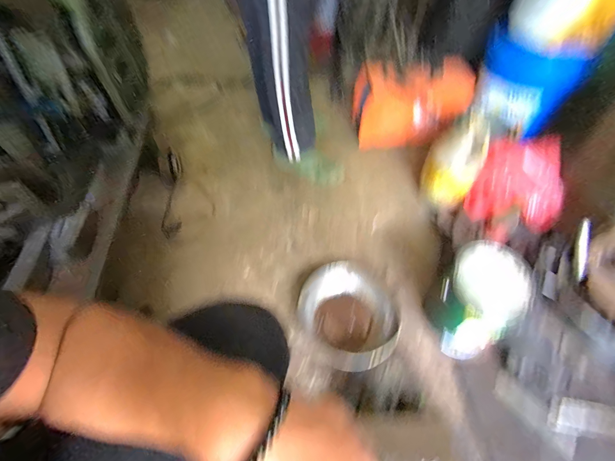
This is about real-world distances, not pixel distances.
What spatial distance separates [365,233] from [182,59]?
4.209 ft

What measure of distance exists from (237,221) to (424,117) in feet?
2.642

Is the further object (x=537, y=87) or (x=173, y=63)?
(x=173, y=63)

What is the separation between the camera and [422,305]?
808 mm

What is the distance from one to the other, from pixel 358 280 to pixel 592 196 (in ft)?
2.332

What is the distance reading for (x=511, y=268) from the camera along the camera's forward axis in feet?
2.264

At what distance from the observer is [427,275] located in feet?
2.823

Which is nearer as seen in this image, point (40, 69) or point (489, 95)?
point (40, 69)

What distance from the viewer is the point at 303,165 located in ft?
3.647

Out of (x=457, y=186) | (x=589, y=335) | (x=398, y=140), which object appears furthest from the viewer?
(x=398, y=140)

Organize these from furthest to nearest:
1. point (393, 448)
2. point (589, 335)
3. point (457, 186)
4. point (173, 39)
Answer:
point (173, 39), point (457, 186), point (589, 335), point (393, 448)

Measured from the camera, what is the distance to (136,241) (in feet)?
3.299

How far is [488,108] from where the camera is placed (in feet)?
3.412

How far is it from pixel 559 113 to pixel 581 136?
108 mm

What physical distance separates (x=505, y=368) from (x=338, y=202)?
651 mm

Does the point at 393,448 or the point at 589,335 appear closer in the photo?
the point at 393,448

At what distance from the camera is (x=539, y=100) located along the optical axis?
40.61 inches

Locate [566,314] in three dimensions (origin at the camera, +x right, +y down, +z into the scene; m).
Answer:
(0.672, 0.219, 0.791)

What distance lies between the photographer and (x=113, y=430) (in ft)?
0.724

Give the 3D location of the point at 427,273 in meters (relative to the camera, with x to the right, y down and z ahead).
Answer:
(0.340, 0.122, 0.866)

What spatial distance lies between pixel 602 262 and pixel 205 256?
3.698 feet

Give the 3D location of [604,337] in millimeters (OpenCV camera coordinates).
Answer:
(714, 258, 732)

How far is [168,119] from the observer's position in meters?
1.601
